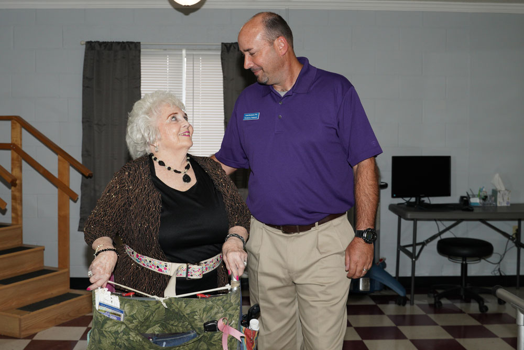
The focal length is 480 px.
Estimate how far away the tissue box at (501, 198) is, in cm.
473.4
